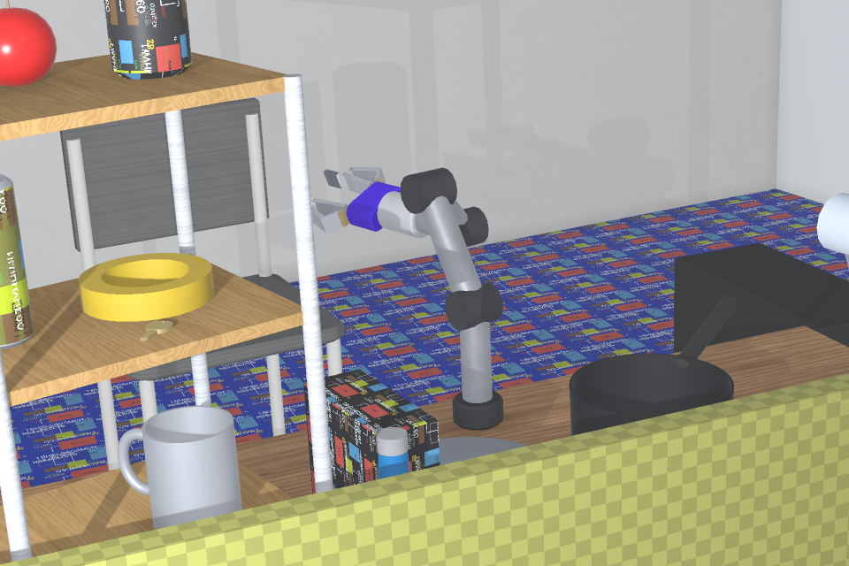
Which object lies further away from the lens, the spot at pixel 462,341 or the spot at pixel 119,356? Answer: the spot at pixel 462,341
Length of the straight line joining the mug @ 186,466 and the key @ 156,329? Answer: 0.13m
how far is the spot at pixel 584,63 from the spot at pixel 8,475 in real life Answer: 3.97m
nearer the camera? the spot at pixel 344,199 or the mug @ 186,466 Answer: the mug @ 186,466
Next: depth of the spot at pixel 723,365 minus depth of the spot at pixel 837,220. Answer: 0.69m
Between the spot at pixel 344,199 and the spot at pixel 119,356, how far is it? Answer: 3.48m
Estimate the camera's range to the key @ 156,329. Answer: 1.17m
